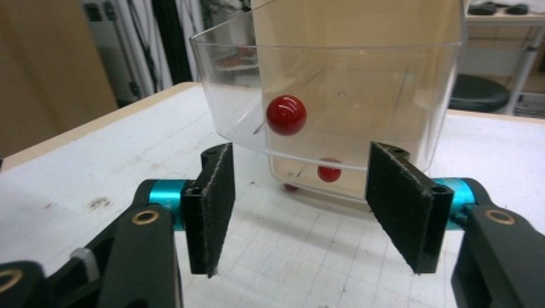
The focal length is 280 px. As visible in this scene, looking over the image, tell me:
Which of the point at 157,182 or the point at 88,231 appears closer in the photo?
the point at 157,182

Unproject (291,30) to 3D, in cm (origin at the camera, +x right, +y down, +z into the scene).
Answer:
(1.6, -10.6, 23.9)

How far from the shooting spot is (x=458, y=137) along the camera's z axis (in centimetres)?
33.9

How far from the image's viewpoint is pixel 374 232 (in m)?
0.223

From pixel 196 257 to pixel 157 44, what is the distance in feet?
4.632

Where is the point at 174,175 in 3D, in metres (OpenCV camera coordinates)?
(-0.111, 0.024, 0.316)

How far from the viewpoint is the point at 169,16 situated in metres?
1.259

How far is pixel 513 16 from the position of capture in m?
1.292

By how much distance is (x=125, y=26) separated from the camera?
6.040ft

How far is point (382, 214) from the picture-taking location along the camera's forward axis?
9.1 cm

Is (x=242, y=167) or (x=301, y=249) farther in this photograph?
(x=242, y=167)

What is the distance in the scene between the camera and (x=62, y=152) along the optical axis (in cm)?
38.7

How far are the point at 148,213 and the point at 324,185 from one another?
0.180 metres

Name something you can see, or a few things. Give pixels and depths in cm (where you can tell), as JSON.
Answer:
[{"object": "red ball handle", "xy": [287, 114], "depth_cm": 11.9}, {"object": "clear curved drawer", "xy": [334, 96]}]

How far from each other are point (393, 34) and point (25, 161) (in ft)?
1.585

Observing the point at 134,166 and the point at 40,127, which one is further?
the point at 40,127

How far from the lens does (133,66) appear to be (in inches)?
78.05

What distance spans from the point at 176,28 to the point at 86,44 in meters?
0.708
